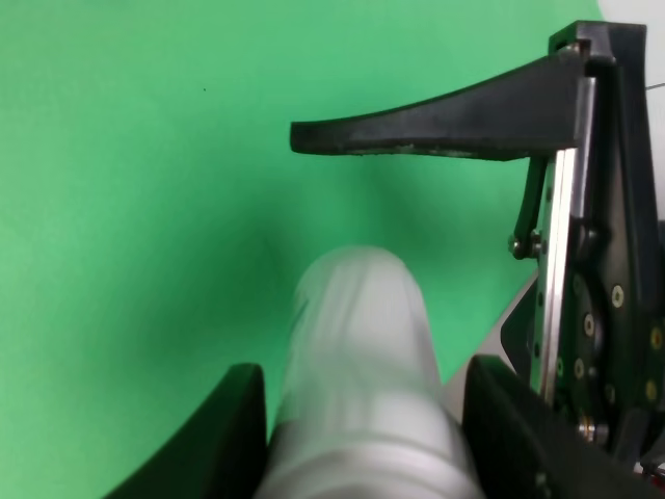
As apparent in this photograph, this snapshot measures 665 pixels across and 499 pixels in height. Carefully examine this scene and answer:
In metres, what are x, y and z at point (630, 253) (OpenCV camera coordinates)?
(0.077, 0.000, 0.169)

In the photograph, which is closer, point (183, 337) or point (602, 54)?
point (602, 54)

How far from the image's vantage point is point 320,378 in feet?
0.37

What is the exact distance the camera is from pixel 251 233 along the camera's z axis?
38.3 cm

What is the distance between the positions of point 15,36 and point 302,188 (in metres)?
0.18

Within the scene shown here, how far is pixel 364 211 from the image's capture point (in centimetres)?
44.2

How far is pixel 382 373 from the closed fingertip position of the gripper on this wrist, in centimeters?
1.5

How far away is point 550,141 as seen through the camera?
0.597ft

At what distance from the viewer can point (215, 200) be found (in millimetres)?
368

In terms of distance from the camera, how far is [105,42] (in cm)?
33.2

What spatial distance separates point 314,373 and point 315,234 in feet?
0.99

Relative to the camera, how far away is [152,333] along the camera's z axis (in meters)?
0.34

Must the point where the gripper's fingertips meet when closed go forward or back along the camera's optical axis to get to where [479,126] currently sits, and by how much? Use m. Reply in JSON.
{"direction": "forward", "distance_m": 0.057}

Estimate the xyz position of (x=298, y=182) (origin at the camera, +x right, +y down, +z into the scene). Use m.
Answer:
(-0.026, -0.046, 0.406)

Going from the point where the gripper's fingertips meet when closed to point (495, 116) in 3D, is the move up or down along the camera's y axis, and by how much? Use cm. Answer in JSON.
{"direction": "up", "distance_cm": 6.9}

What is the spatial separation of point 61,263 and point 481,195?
335 mm

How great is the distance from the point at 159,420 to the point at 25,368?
7.5 centimetres

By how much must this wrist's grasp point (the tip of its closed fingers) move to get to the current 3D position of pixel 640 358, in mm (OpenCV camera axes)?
(74, -3, 40)

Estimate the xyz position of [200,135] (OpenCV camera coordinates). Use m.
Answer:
(-0.080, -0.068, 0.363)

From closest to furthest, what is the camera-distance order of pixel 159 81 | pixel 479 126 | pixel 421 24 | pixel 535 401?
pixel 535 401
pixel 479 126
pixel 159 81
pixel 421 24

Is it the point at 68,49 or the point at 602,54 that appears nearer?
the point at 602,54

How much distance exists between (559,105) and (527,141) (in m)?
0.01

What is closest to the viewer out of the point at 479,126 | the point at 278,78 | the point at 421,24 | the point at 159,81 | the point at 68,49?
the point at 479,126

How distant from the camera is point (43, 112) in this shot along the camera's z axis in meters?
0.31

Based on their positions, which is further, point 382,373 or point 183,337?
point 183,337

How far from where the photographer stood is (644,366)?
0.534 feet

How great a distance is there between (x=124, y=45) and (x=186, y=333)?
159mm
